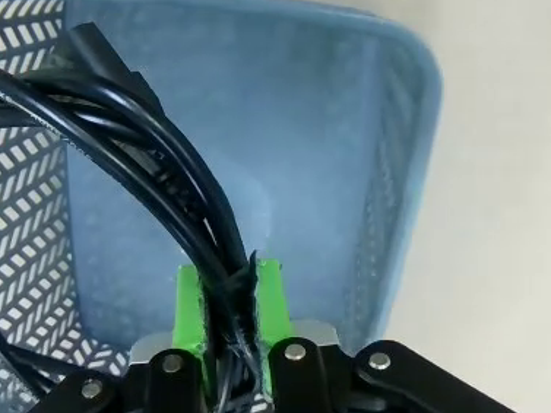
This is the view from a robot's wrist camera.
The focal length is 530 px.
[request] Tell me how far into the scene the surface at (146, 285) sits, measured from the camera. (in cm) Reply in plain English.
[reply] Seen from the camera, the surface at (146, 285) lies at a depth of 37.9 cm.
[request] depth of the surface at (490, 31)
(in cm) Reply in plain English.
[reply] Relative to the camera, the surface at (490, 31) sits at a depth of 26.5 cm.
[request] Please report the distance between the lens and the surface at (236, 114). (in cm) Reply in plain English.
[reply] The camera is separated from the surface at (236, 114) by 31.0 cm.
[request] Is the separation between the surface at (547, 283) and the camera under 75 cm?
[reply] yes
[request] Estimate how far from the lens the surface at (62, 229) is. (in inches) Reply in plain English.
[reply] The depth of the surface at (62, 229) is 14.0 in.
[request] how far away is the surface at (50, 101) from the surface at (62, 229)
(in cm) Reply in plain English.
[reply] As the crow flies, the surface at (62, 229) to the surface at (50, 101) is 26.4 cm.
